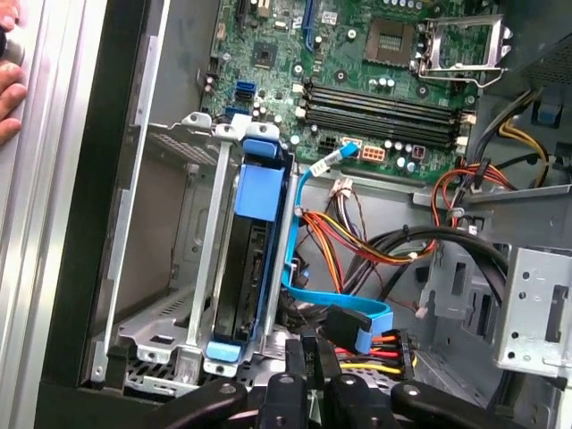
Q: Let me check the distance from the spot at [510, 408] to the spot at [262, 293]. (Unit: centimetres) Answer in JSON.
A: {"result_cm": 14.6}
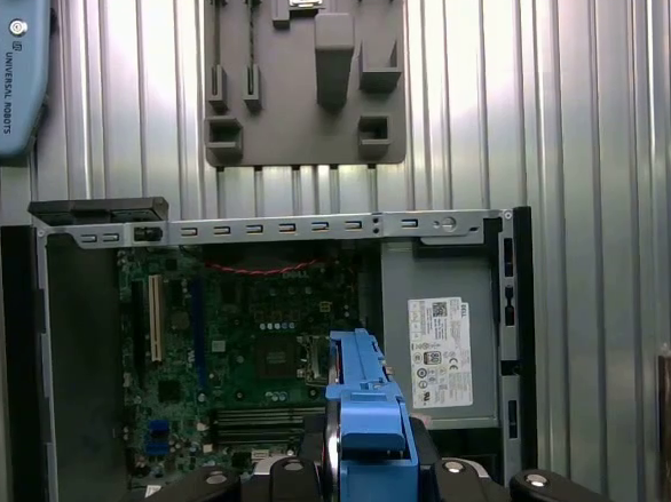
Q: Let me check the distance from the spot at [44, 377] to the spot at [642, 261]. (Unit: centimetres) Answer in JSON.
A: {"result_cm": 56.0}
